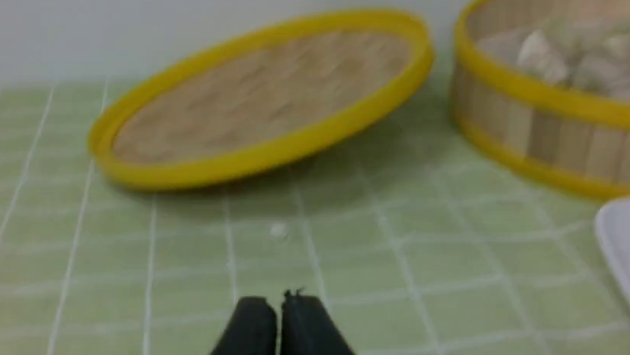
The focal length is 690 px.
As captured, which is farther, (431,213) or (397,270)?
(431,213)

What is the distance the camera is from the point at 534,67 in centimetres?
50.4

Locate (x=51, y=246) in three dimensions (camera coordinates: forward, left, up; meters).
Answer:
(0.417, 0.162, -0.042)

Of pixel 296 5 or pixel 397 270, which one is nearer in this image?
pixel 397 270

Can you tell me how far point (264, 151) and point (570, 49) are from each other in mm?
281

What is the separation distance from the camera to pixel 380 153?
0.50 metres

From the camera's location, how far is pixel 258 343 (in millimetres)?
96

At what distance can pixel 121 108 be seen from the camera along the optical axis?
54.9 cm

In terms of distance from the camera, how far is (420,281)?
0.38m

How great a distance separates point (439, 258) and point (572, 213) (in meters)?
0.10

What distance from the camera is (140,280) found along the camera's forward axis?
0.39 m

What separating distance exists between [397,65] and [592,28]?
0.21 metres

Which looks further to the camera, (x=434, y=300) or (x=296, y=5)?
(x=296, y=5)

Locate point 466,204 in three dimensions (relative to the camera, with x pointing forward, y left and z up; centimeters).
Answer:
(44.3, -9.5, -1.7)

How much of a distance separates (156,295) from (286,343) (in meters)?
0.29

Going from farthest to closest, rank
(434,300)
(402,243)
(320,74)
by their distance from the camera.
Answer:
(320,74)
(402,243)
(434,300)

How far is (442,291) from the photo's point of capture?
37.5 centimetres

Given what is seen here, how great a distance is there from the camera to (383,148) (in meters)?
0.51

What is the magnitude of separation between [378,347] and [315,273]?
63 millimetres

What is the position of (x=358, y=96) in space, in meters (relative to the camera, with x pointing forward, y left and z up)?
(0.461, -0.029, 0.054)

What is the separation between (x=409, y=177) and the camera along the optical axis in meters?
0.47

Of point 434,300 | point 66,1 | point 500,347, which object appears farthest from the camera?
point 66,1

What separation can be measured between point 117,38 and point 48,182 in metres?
0.18
